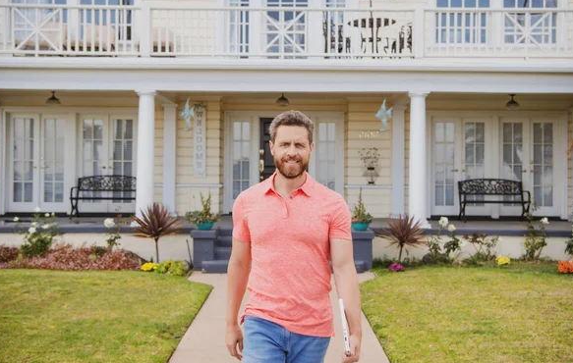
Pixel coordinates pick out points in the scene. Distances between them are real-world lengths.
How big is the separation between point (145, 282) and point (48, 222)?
3.61 meters

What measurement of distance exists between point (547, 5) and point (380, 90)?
5039mm

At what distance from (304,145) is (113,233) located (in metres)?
8.11

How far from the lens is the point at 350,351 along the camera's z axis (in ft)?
8.00

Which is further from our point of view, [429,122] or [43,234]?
[429,122]

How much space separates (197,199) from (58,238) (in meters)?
3.27

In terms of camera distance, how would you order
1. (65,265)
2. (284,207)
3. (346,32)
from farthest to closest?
1. (346,32)
2. (65,265)
3. (284,207)

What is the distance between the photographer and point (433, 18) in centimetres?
1112

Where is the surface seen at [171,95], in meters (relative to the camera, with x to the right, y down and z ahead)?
(-2.37, -1.78, 12.12)

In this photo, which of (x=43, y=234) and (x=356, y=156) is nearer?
(x=43, y=234)

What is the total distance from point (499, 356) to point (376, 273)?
4.38 metres

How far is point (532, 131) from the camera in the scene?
519 inches

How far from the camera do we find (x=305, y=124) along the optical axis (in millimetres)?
2709

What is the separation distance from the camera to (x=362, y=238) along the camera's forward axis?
9593 mm

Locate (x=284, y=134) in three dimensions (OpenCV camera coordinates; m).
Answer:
(-0.01, -0.21, 2.67)

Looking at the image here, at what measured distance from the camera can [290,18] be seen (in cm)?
1283

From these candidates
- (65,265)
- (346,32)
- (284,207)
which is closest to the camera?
(284,207)

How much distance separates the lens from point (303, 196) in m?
2.65

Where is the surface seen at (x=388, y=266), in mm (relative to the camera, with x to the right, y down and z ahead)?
(1697, 1411, 9767)

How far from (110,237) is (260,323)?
7935 mm

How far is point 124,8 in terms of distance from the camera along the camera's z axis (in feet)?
34.0

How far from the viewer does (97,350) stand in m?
5.04

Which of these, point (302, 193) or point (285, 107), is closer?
point (302, 193)
